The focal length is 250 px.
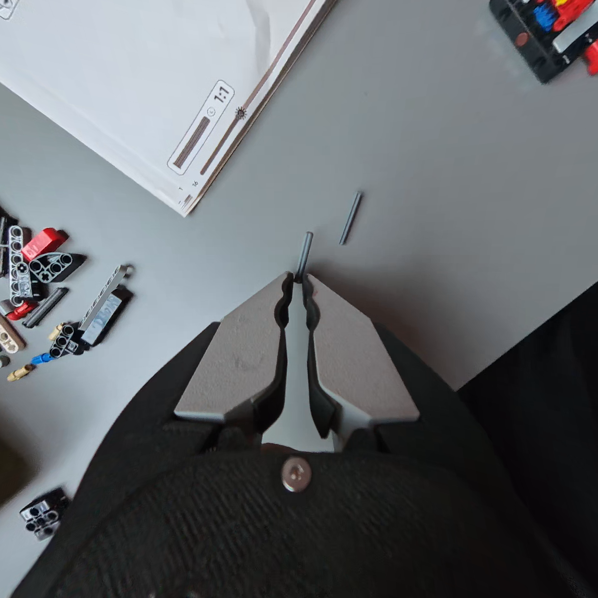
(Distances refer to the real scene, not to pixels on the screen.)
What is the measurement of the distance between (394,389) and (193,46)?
0.198 metres

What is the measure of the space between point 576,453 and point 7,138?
40.5 centimetres

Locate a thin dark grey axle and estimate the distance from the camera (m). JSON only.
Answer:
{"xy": [306, 250], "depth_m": 0.150}

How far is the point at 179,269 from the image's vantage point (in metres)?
0.155

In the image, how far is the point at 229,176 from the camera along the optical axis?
0.491ft

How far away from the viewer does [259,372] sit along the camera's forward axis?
0.248 feet

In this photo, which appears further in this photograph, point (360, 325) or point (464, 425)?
point (360, 325)

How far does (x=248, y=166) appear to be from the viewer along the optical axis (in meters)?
0.149

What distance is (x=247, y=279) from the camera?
15.7cm

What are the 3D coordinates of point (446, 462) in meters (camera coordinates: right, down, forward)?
(0.032, 0.036, 0.055)

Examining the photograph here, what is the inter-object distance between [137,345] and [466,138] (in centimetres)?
23.9

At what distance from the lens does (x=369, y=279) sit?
15.9 centimetres

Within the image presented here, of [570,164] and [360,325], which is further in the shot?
[570,164]

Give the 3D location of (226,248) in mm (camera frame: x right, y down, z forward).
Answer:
(-45, -31, 154)

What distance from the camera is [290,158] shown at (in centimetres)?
14.9

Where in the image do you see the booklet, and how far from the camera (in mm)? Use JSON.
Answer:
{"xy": [129, 81], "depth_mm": 140}

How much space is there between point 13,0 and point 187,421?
23.8 cm

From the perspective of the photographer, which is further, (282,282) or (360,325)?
(282,282)

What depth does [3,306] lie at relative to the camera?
0.148 m
